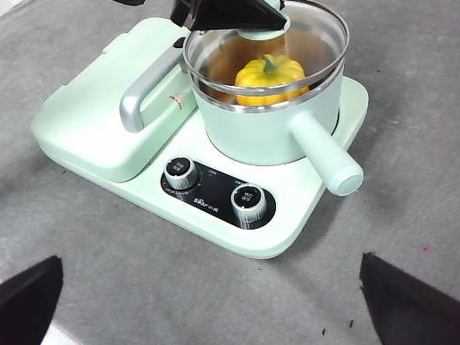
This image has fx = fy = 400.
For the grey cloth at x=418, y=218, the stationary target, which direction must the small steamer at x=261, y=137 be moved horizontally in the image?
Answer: right
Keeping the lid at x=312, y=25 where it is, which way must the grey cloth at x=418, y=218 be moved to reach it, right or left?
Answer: left
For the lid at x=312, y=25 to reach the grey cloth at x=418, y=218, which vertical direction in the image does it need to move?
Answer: down
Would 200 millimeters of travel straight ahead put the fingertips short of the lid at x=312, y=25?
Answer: yes
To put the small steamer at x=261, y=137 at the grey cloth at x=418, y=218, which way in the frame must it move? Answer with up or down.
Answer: down
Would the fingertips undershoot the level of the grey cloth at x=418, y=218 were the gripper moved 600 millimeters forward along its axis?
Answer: no
